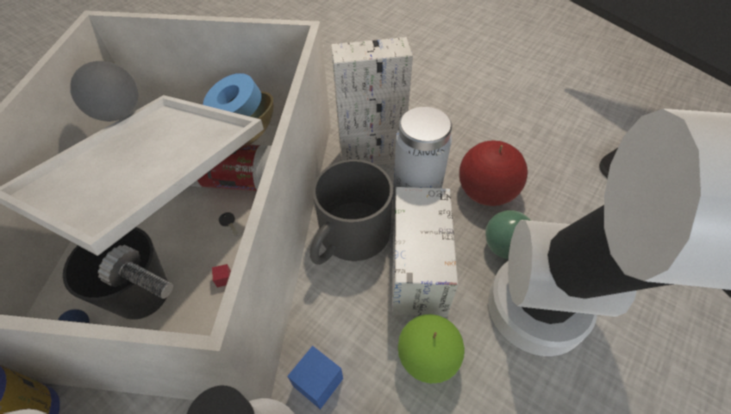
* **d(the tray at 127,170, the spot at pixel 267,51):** 23.1 cm.
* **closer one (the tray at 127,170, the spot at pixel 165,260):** The tray at 127,170.
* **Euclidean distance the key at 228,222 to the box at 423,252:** 25.9 cm.
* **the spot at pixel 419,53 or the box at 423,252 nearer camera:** The box at 423,252.
